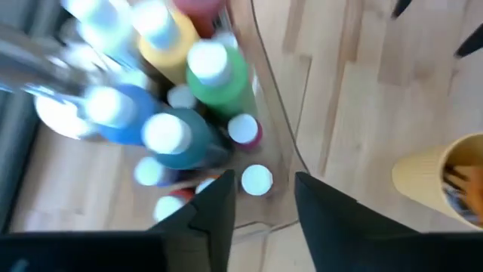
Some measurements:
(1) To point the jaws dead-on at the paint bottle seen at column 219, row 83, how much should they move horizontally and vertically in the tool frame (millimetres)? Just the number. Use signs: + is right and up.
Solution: (-29, 31)
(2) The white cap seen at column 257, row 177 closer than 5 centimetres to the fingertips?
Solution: No
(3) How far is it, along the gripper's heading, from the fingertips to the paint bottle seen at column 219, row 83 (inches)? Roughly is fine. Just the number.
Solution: 4
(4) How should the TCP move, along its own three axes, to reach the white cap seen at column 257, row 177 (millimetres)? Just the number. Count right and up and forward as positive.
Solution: (2, -51, 94)
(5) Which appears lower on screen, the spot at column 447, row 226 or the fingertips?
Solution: The spot at column 447, row 226
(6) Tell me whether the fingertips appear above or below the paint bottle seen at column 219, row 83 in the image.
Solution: Below
